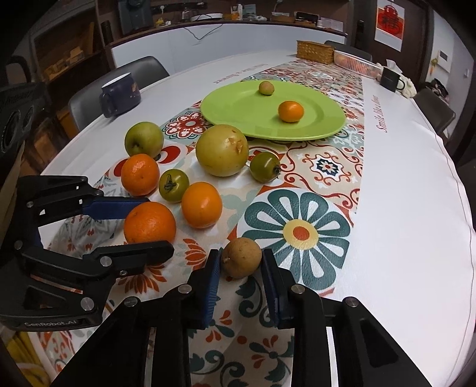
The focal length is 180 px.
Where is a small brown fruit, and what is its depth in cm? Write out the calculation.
Pixel: (242, 257)
Edge pixels: (221, 258), (261, 258)
Size in pixels = 261 - 221 = 40 px
Physical size ~ 2.4 cm
Distance from the camera = focal length * physical size / size in pixels = 180 * 2.4 / 40 = 10.8 cm
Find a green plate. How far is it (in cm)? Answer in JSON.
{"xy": [238, 110], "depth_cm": 25.1}
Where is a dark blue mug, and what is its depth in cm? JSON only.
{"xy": [120, 94], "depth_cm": 28.0}
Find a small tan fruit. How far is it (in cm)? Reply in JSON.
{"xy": [265, 88], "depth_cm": 26.7}
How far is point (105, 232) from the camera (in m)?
0.147
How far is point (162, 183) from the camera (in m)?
0.147
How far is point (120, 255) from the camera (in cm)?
8.4
